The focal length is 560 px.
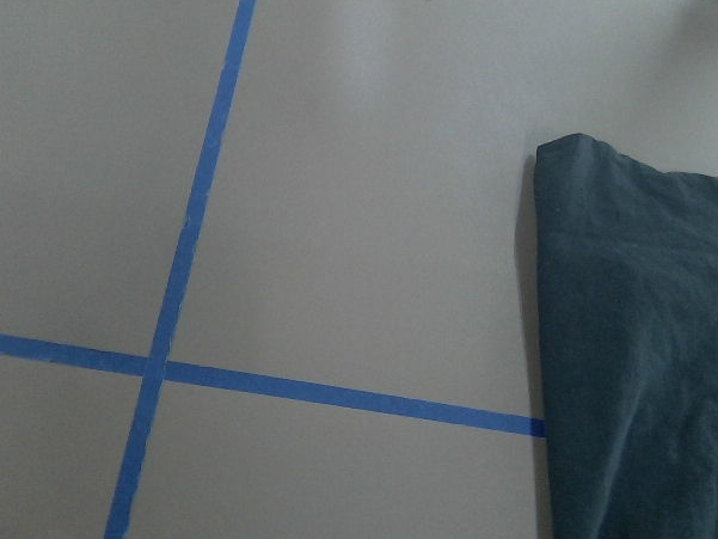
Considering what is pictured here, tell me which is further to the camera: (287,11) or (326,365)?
(287,11)

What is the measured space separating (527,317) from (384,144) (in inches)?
5.48

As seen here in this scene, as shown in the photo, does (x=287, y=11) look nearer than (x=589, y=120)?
Yes

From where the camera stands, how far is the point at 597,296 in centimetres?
33.4

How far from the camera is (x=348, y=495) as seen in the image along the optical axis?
0.929 ft

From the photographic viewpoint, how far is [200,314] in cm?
29.5

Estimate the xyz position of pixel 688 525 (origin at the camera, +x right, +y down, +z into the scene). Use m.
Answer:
(0.187, 0.145, 0.310)

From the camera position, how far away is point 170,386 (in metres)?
0.281

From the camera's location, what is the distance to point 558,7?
1.377 feet

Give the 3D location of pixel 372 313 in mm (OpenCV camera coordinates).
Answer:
(7, 25, 315)

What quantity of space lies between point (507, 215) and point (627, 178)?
92mm

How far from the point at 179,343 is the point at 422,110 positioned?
21.0 cm

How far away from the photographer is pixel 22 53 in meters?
0.317

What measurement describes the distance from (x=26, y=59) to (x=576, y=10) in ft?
1.239

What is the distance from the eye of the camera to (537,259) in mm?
345

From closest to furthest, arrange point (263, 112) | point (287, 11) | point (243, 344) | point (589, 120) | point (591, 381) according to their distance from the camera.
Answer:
point (243, 344) → point (591, 381) → point (263, 112) → point (287, 11) → point (589, 120)

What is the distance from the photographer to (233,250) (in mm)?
309

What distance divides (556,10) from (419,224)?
0.216 m

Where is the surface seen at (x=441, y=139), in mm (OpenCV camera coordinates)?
(53, -84, 361)

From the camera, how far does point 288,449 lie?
11.18 inches

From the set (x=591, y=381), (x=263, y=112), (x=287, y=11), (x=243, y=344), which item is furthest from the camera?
(x=287, y=11)

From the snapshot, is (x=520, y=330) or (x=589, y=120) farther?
(x=589, y=120)

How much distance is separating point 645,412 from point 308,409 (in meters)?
0.197
